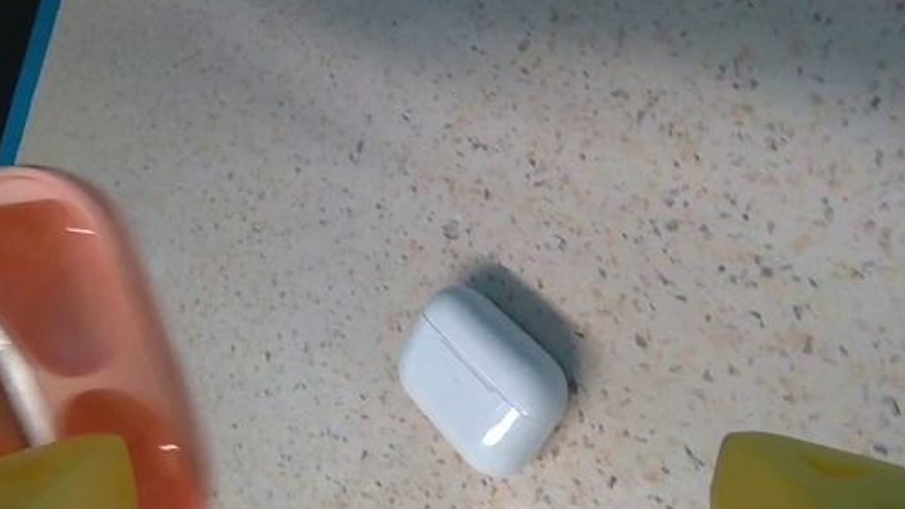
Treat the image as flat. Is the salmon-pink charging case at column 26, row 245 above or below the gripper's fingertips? In the image, the salmon-pink charging case at column 26, row 245 is above the gripper's fingertips.
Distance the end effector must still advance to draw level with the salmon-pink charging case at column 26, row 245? I'd say 0.037 m.
